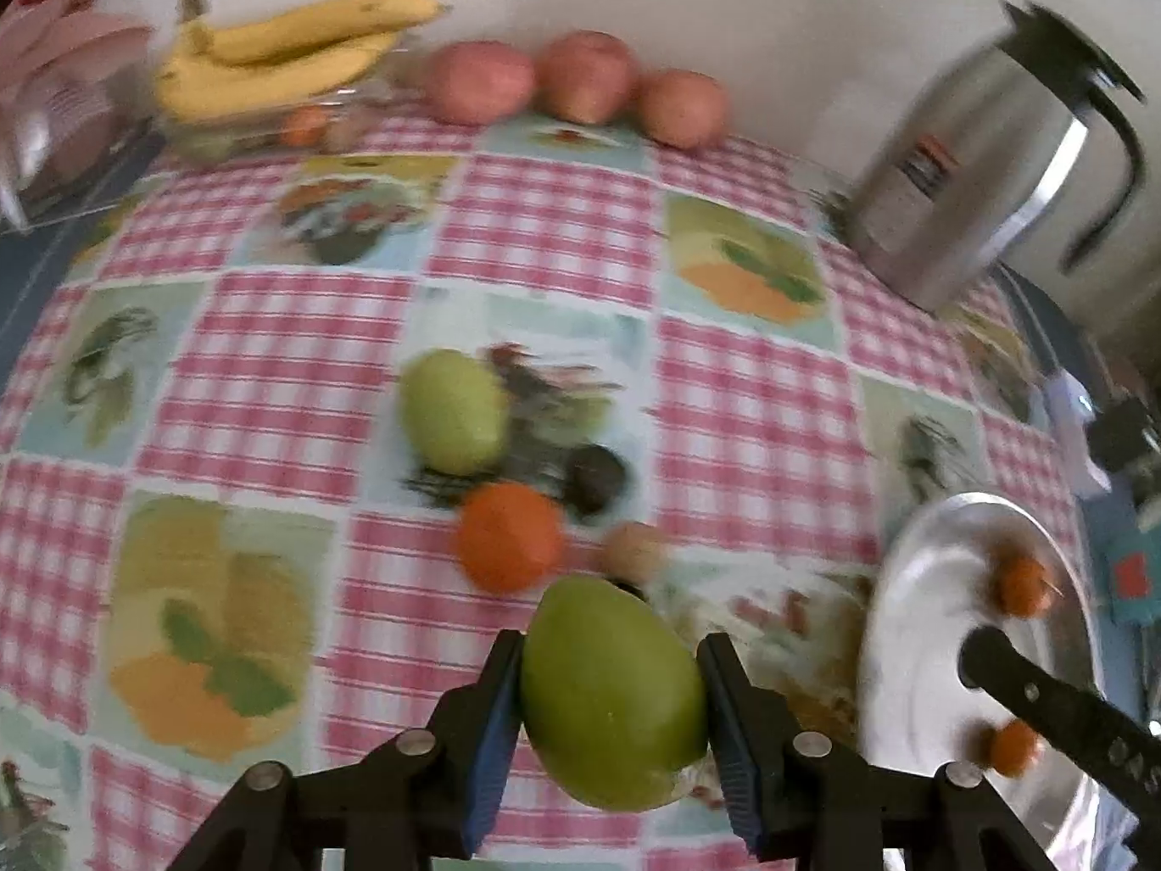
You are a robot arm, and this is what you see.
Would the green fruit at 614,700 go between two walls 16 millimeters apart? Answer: no
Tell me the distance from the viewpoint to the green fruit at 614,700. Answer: About 8.7 centimeters.
